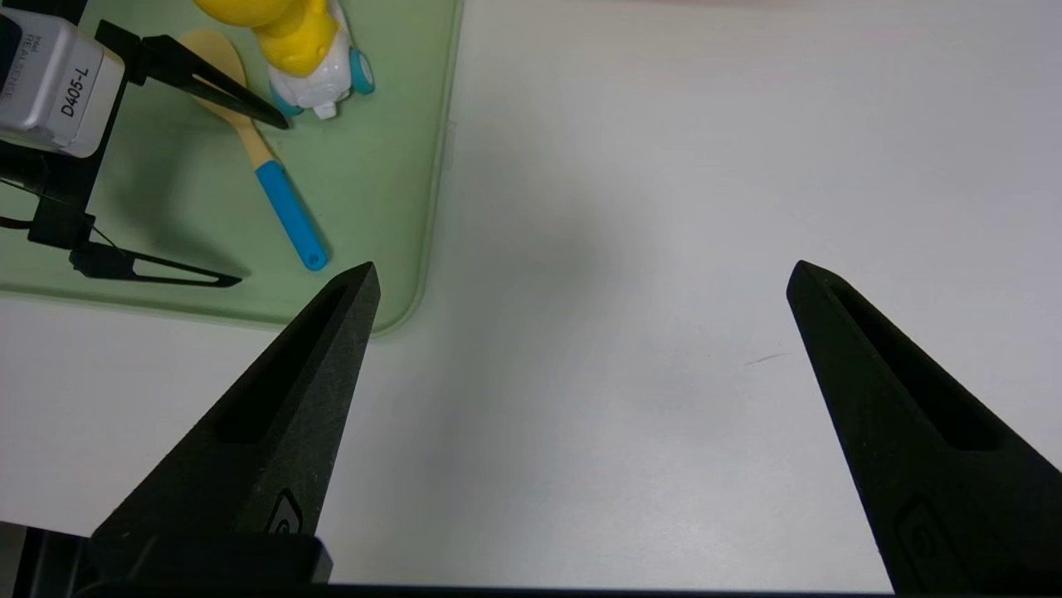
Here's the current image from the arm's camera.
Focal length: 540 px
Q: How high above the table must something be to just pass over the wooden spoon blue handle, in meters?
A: Measured up from the table, the highest point of the wooden spoon blue handle is at 0.022 m.
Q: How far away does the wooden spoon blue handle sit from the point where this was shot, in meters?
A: Along the camera's viewing axis, the wooden spoon blue handle is 0.318 m out.
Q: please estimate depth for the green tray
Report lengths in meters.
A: The photo places the green tray at a depth of 0.342 m.
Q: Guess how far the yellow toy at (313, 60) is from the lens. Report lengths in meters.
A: From where the picture was taken, the yellow toy at (313, 60) is about 0.294 m away.
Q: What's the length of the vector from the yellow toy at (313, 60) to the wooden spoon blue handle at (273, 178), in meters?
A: distance from the yellow toy at (313, 60) to the wooden spoon blue handle at (273, 178) is roughly 0.073 m
